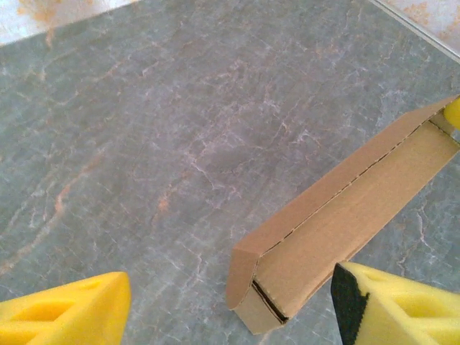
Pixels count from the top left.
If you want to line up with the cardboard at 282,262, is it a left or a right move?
right
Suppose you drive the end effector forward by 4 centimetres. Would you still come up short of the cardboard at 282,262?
yep
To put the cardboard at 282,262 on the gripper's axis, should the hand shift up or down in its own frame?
down
